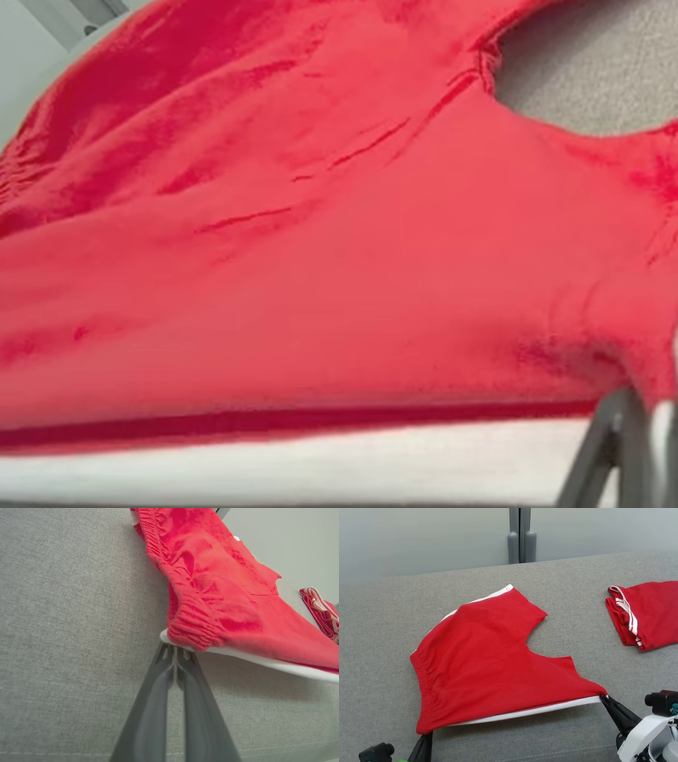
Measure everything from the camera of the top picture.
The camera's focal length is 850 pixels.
From the lens, the spot at (532, 38) is about 0.304 meters away.
In camera coordinates, the spot at (116, 215) has a depth of 0.305 meters.
The straight-line distance between the spot at (90, 343) and the spot at (310, 206) is 0.068 meters.
The camera sees the spot at (310, 206) at a depth of 0.267 meters.
The spot at (90, 343) has a depth from the camera of 0.254 meters.
Between the spot at (96, 444) and the spot at (271, 56), the one lying at greater depth is the spot at (271, 56).
Relative to the camera, the spot at (358, 153) sits at a depth of 0.289 meters.
